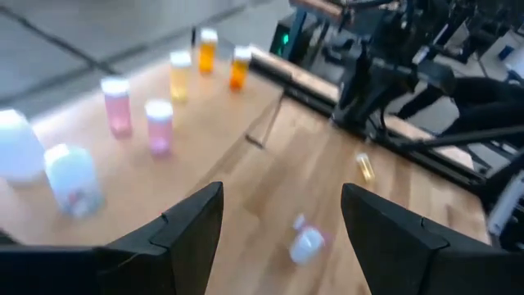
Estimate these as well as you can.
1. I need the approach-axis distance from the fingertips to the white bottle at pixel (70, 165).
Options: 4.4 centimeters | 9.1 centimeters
9.1 centimeters
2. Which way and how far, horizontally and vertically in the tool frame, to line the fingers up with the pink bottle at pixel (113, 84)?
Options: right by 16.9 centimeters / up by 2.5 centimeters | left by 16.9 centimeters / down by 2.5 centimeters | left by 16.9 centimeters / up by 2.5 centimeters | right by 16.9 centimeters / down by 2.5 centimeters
left by 16.9 centimeters / up by 2.5 centimeters
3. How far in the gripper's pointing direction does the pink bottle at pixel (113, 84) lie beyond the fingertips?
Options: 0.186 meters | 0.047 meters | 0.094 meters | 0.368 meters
0.186 meters
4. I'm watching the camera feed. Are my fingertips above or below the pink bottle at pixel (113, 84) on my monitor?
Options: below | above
below
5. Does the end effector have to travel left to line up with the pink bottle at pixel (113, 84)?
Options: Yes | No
Yes
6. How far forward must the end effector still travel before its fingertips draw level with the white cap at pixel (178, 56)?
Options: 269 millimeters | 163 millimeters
269 millimeters
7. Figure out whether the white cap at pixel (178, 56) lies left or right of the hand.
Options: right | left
left
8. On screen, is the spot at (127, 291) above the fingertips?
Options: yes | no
no
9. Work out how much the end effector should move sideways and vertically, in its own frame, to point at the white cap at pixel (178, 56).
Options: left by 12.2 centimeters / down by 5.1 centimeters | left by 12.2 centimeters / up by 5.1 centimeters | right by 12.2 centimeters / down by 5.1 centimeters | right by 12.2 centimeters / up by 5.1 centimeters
left by 12.2 centimeters / up by 5.1 centimeters
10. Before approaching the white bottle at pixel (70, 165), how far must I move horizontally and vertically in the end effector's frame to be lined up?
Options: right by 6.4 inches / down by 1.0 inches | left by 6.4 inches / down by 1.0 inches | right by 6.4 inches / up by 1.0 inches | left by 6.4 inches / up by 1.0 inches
left by 6.4 inches / down by 1.0 inches
